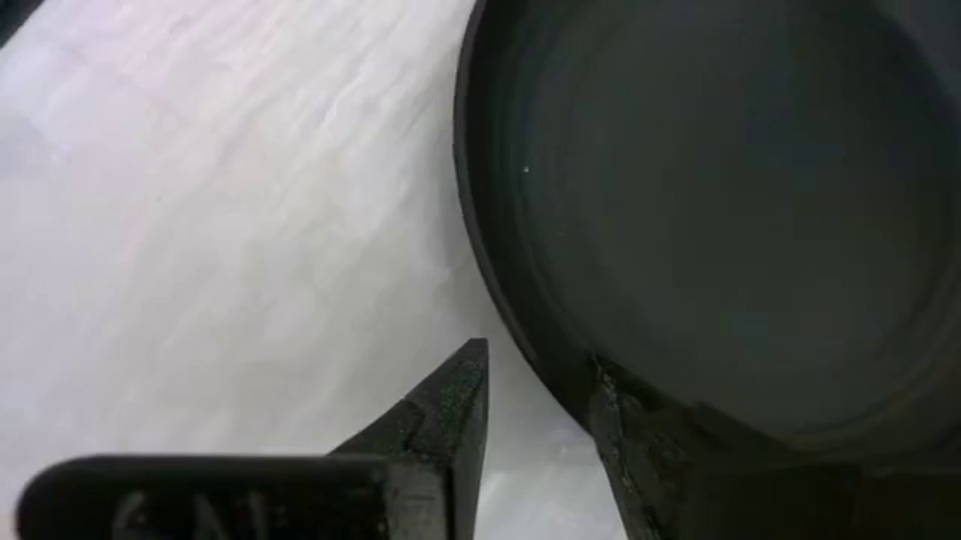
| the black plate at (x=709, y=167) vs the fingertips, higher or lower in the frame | higher |
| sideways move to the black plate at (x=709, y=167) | right by 58 mm |
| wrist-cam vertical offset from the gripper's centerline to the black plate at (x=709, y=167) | up by 34 mm |
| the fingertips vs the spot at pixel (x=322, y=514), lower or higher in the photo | higher |
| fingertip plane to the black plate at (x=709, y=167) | 53 mm |
